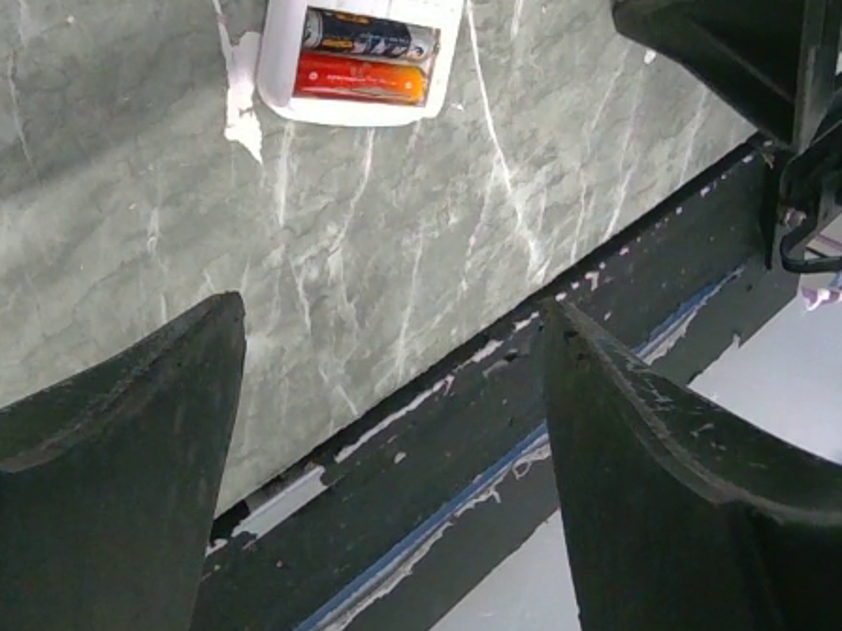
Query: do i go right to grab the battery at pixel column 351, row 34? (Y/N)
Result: N
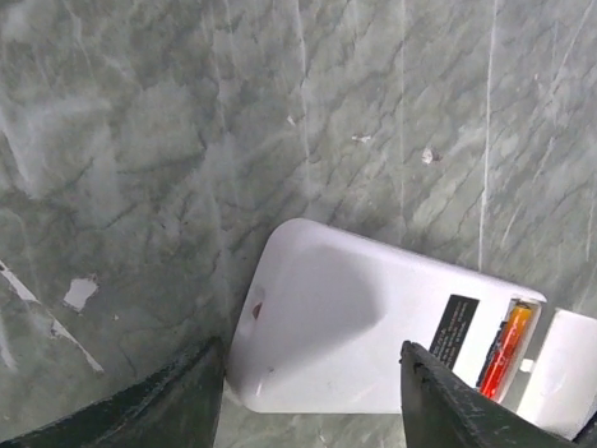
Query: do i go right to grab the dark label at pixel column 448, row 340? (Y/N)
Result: Y
